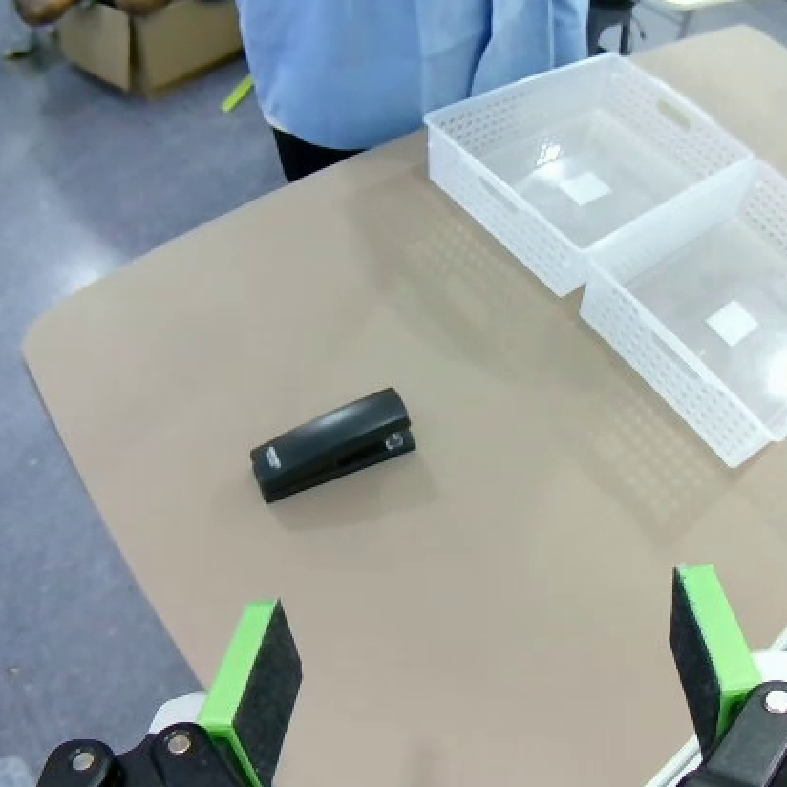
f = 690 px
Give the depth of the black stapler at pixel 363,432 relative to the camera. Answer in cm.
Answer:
About 47.9 cm.
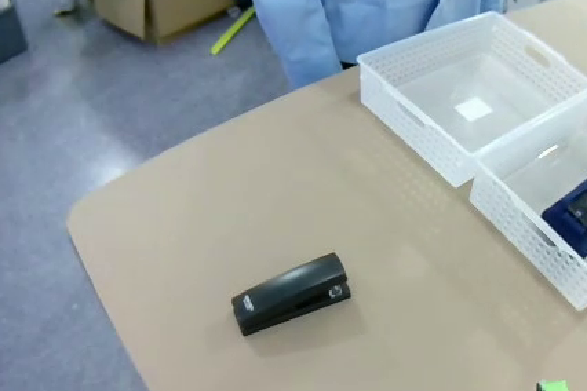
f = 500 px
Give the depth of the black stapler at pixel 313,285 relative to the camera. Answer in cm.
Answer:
About 47.9 cm.
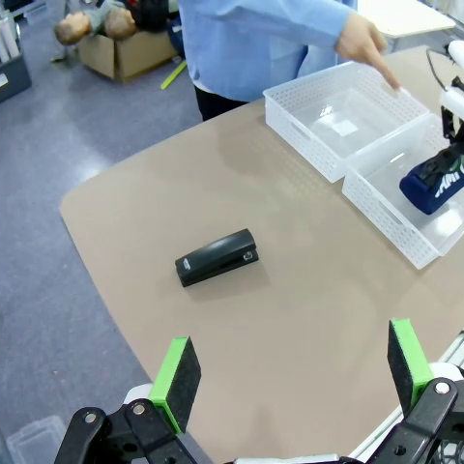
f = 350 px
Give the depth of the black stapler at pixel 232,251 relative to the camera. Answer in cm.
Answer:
About 47.9 cm.
